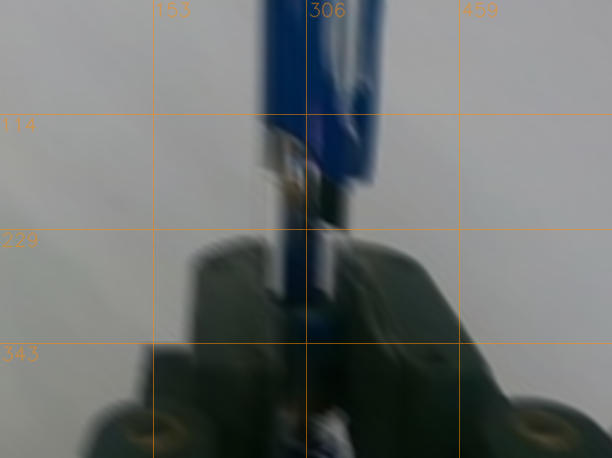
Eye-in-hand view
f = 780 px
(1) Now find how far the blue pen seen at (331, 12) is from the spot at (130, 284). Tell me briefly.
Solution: About 107 mm apart.
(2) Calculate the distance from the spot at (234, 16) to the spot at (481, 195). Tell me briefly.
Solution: Looks like 80 mm.
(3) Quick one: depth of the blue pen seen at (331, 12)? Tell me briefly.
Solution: Around 84 mm.
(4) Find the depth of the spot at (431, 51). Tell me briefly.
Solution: Somewhere near 219 mm.
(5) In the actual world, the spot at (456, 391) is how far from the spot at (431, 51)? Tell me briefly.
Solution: It's about 158 mm.
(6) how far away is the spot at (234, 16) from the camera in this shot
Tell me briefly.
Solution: It's about 208 mm away.
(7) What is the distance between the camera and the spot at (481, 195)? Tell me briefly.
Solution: Looks like 207 mm.
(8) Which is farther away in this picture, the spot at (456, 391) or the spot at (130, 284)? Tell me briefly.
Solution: Looks like the spot at (130, 284).
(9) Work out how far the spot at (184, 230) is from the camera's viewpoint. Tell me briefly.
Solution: Somewhere near 183 mm.
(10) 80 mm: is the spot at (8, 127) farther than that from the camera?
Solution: yes
